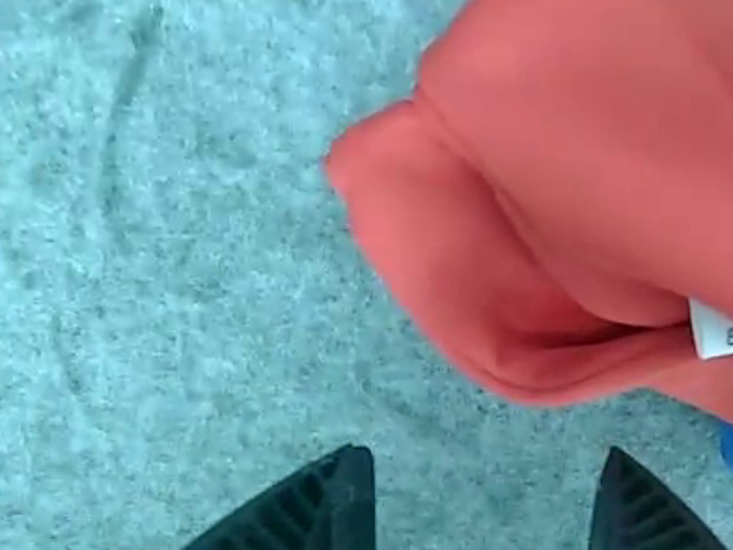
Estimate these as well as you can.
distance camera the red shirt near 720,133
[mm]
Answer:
approximately 127 mm
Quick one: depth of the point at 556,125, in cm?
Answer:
approximately 13.2 cm
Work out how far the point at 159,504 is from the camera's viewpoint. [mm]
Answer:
approximately 217 mm
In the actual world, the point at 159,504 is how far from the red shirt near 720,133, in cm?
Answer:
approximately 16.2 cm
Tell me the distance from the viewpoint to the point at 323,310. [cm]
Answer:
approximately 19.8 cm
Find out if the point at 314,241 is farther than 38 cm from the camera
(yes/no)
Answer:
no
